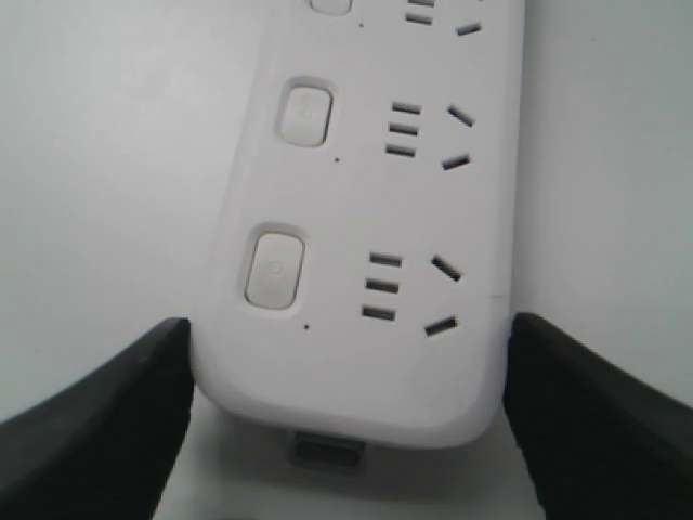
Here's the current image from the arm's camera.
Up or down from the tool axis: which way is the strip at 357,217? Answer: up
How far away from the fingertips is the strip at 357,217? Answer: roughly 3.6 centimetres
